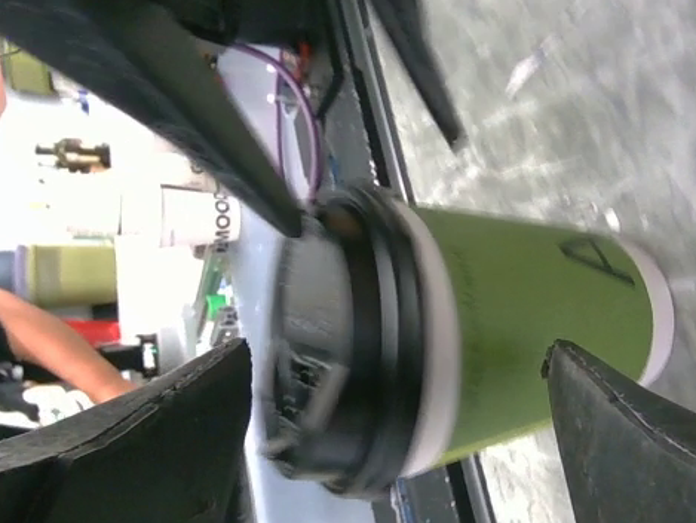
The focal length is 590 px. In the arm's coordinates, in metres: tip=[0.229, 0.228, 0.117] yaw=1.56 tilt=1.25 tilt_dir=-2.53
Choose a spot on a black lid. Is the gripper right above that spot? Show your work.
Black lid: at (345, 375)
Spot straight below the gripper: (399, 354)
Error right in the image ≈ 0.008 m (measured parallel to the ground, though from here the point appears left of the landing spot)
Error up in the image ≈ -0.003 m
Image right, in the arm's axes = (cos(yaw), sin(yaw)) = (cos(1.56), sin(1.56)) = (0.011, 1.000)
Image up, in the arm's axes = (-sin(yaw), cos(yaw)) = (-1.000, 0.011)
Move = error right * image right + error up * image up = 0.008 * (0.011, 1.000) + (-0.003) * (-1.000, 0.011) = (0.003, 0.008) m
Target = tip + move = (0.229, 0.228) + (0.003, 0.008) = (0.232, 0.236) m
Distance to move = sqrt(0.003^2 + 0.008^2) = 0.009 m
Lined up (within 0.02 m)? 0.009 < 0.02, so yes
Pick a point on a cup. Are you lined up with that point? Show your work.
Cup: at (417, 315)
Spot straight below the gripper: (399, 354)
Error right in the image ≈ 0.015 m
Error up in the image ≈ 0.010 m
Image right, in the arm's axes = (cos(yaw), sin(yaw)) = (cos(1.56), sin(1.56)) = (0.011, 1.000)
Image up, in the arm's axes = (-sin(yaw), cos(yaw)) = (-1.000, 0.011)
Move = error right * image right + error up * image up = 0.015 * (0.011, 1.000) + 0.010 * (-1.000, 0.011) = (-0.010, 0.015) m
Target = tip + move = (0.229, 0.228) + (-0.010, 0.015) = (0.219, 0.243) m
Distance to move = sqrt((-0.010)^2 + 0.015^2) = 0.018 m
Lined up (within 0.02 m)? 0.018 < 0.02, so yes
